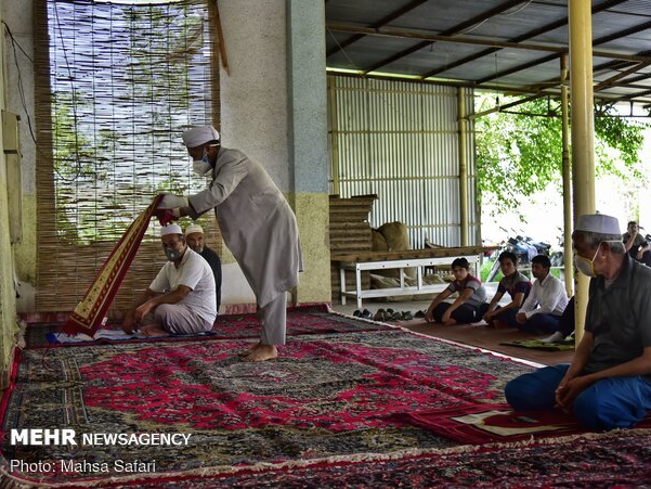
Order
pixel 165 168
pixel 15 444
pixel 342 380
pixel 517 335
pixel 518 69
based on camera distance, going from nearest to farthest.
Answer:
pixel 15 444, pixel 342 380, pixel 517 335, pixel 165 168, pixel 518 69

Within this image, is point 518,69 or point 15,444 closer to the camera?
point 15,444

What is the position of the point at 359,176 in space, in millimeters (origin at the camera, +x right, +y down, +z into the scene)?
(637, -1295, 15236)

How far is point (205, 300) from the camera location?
6580 mm

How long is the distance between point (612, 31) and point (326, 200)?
5.73m

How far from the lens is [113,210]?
8285 mm

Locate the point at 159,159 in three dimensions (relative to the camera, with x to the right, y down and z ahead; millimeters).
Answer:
(-1740, -887, 8426)

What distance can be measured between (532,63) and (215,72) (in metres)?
7.32

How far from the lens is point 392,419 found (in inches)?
141

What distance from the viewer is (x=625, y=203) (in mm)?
22470

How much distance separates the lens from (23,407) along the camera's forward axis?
3903 mm

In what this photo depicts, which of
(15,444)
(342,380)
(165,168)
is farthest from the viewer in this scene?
(165,168)

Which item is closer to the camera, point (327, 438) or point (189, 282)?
point (327, 438)

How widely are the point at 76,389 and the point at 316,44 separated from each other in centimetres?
558

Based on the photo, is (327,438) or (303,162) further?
(303,162)

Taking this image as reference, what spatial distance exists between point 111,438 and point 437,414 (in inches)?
55.6

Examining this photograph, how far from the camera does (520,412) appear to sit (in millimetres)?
3588

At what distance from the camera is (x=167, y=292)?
21.8 ft

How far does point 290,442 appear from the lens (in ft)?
10.4

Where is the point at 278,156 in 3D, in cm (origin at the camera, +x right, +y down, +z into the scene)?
(-52, -97, 890)

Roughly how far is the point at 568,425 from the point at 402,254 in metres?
7.49

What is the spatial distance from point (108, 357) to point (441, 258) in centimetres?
643

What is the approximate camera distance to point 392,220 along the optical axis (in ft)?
51.1
